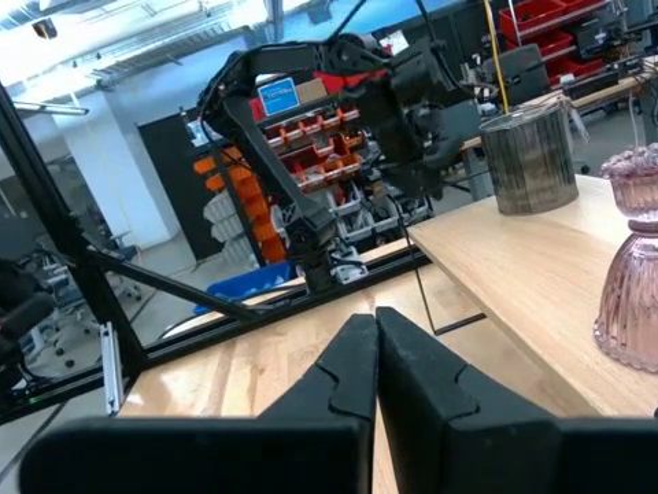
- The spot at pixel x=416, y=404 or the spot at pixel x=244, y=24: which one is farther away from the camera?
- The spot at pixel x=244, y=24
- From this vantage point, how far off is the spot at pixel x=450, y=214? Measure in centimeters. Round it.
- About 52 centimeters
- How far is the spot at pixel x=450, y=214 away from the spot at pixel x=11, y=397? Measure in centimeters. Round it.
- About 84 centimeters
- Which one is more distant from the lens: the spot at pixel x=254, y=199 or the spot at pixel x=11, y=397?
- The spot at pixel x=254, y=199
